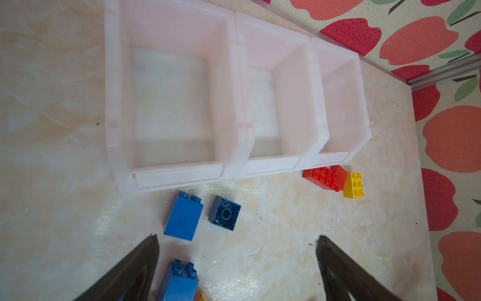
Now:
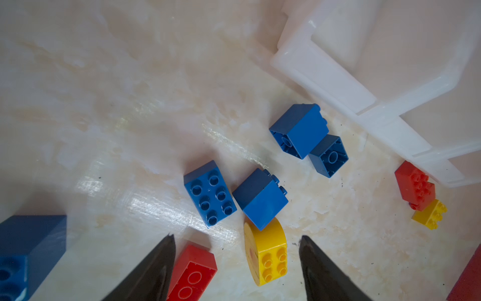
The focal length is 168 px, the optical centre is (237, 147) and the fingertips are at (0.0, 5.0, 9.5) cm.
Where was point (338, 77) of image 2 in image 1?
[178, 173]
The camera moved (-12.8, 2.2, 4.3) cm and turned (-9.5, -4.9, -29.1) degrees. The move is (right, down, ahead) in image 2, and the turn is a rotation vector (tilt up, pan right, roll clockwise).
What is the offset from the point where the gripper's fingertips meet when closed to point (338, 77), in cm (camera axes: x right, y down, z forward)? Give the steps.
In image 1: (178, 173)
Lens distortion: small
With the camera's turn undone = (178, 173) rotated by (9.5, 4.9, 29.1) degrees = (195, 118)
Parallax in x = 195 - 338 = -143 px
Pixels from centre = 195 - 237 = -42 px
Depth = (focal length * move right - pixels from centre * move ahead) / parallax = (168 * (-12.8) - (-42) * 4.3) / (-143) = (-2150.4 - (-180.6)) / (-143) = -1969.8 / (-143) = 13.8 cm
Right of the camera: about 8.3 cm
Down from the camera: about -5.4 cm
From the fingertips = (right, down, depth) - fingertips = (8.3, -5.4, 13.8) - (0.0, 5.0, 9.5) = (8.3, -10.4, 4.3) cm
Between the fingers? no
